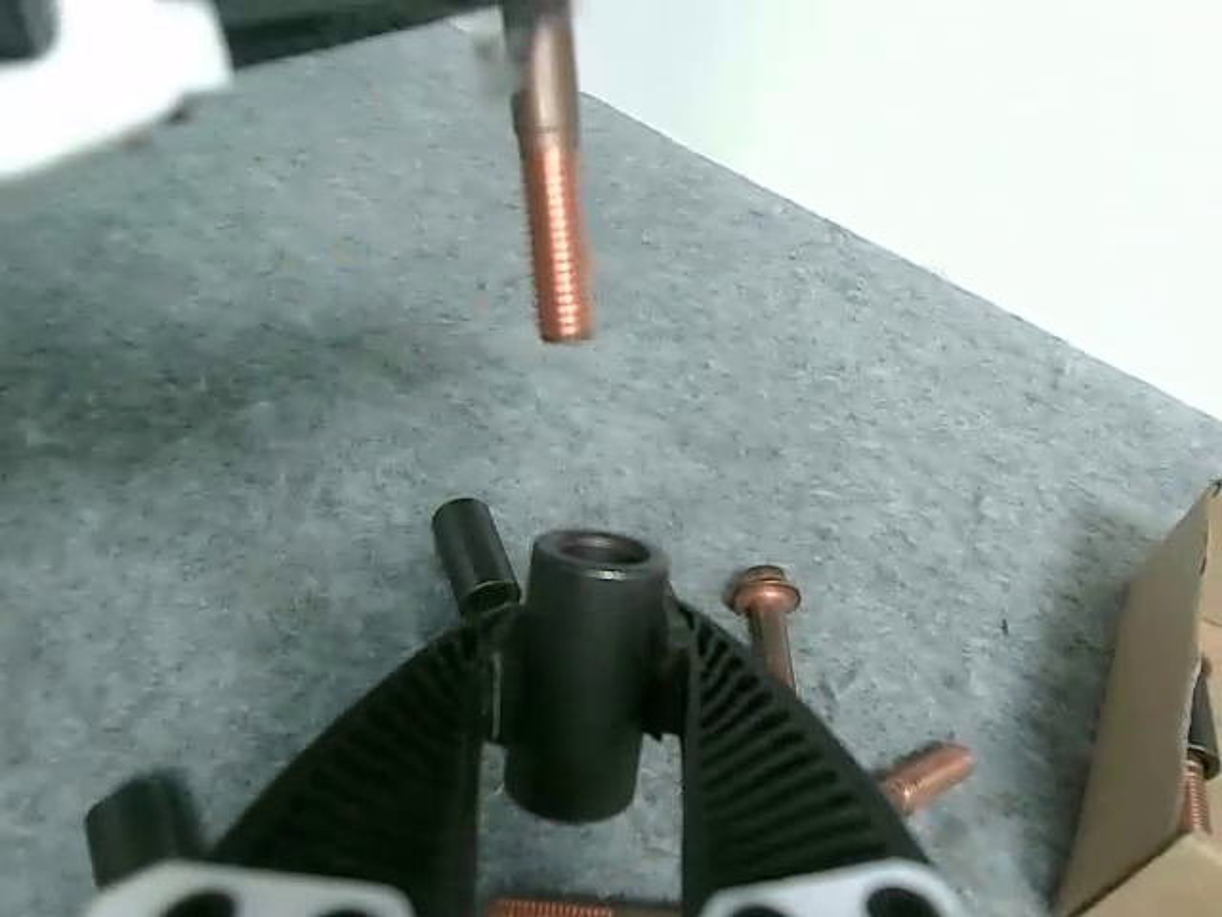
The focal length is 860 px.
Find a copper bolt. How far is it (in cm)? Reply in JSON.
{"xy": [556, 213], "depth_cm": 13.7}
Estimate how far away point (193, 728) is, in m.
0.202
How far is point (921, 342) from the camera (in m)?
0.406
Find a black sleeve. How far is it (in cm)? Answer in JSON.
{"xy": [577, 698], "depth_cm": 11.4}
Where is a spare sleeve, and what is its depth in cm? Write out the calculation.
Pixel: (474, 554)
Edges: (443, 566), (500, 544)
Span in the image = √((500 − 443)² + (566 − 544)²) = 61 px
True span ≈ 1.7 cm
Depth = focal length × true span ÷ span in the image = 860 × 1.7 ÷ 61 = 24.0 cm
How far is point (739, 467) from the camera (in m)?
0.312
